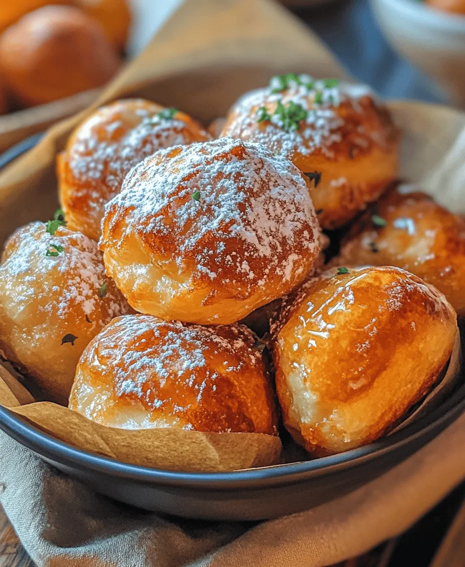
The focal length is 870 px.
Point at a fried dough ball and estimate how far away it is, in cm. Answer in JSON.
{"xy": [210, 231], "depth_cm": 21.9}
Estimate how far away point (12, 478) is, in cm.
23.5
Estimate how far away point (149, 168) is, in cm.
23.2
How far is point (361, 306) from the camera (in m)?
0.219
